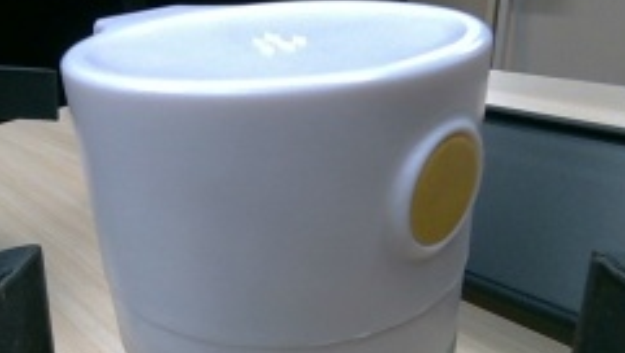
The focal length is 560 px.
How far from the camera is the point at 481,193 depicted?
31.6cm

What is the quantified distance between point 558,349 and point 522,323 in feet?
0.056

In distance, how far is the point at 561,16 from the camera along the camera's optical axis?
1486mm

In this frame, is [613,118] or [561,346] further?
[613,118]

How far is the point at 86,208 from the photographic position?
33.9cm

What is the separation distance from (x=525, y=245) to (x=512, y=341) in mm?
60

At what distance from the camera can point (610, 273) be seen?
0.261 feet

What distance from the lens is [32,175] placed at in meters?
0.394

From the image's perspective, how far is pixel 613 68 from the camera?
147.0cm

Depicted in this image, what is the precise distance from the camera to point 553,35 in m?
1.510

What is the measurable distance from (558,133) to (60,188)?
1.099 feet

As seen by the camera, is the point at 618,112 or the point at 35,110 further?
the point at 618,112

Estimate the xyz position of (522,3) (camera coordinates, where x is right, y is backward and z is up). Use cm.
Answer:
(52.2, -152.2, 42.9)

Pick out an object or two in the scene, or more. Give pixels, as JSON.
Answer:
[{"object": "jar", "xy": [278, 255]}]

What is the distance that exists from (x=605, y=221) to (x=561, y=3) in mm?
1347

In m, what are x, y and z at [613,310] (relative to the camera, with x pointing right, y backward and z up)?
(0.041, -0.079, -0.018)

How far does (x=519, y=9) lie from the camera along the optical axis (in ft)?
5.028
